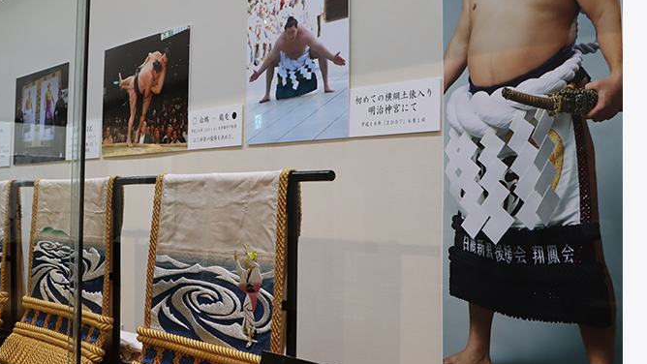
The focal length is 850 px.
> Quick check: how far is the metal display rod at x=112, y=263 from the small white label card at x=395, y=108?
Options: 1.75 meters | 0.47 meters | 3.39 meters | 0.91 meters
1.75 meters
